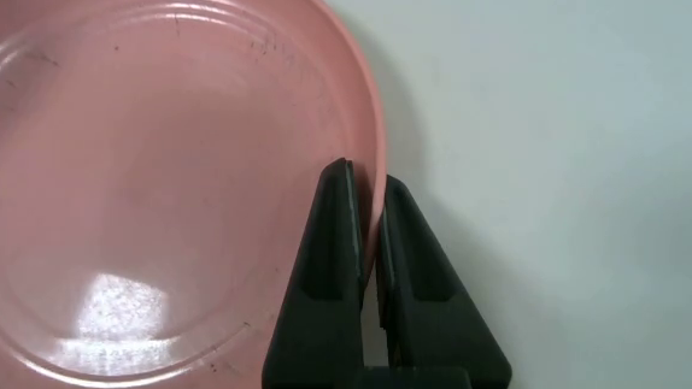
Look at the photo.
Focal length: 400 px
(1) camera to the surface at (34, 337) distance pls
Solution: About 5.1 in
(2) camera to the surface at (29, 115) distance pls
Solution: About 6.1 in
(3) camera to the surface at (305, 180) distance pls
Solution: About 5.6 in
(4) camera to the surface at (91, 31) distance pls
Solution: About 6.4 in
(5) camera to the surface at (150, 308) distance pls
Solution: About 5.2 in
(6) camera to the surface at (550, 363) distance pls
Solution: About 4.6 in
